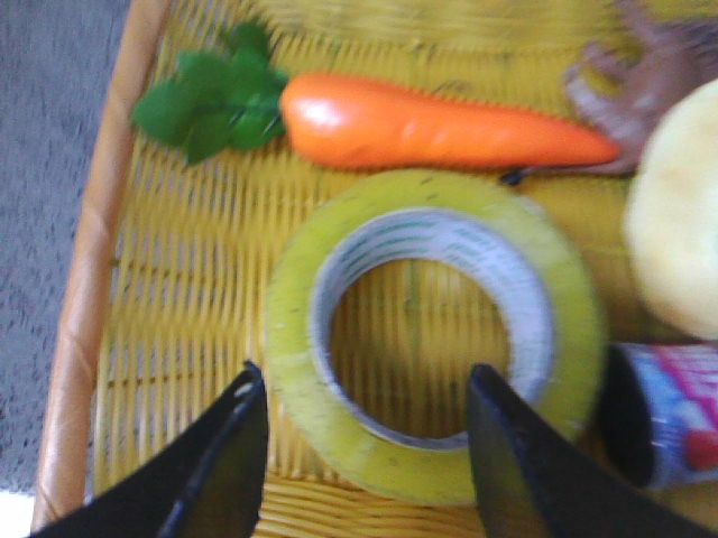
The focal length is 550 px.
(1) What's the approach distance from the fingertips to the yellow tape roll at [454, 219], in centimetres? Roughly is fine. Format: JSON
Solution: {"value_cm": 9}
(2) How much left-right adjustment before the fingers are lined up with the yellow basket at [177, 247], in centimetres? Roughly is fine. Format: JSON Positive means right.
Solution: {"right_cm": -7}
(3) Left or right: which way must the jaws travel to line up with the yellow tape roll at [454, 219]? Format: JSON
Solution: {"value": "right"}
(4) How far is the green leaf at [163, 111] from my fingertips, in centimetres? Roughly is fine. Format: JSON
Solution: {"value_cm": 15}
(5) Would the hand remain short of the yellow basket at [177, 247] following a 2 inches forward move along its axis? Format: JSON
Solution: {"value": true}
